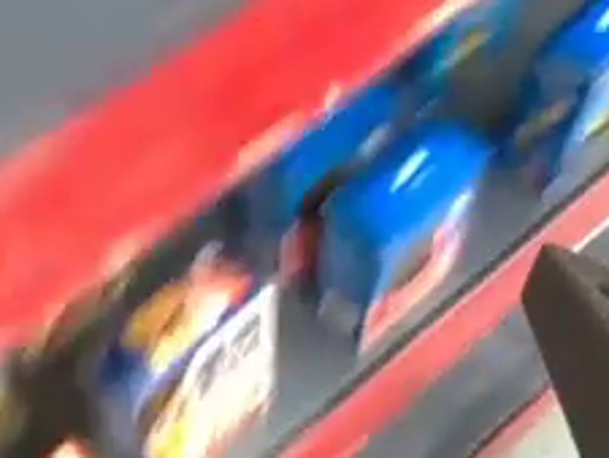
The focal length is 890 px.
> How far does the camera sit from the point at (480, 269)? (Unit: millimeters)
667 mm, roughly.
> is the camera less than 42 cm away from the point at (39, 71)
Yes
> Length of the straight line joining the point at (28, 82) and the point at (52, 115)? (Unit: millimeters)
Roughly 14 mm in a straight line.
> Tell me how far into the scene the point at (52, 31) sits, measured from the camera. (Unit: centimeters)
Roughly 24 cm from the viewpoint.
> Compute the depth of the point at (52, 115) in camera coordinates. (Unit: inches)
Close to 9 in.
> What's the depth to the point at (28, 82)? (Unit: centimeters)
Its depth is about 23 cm.
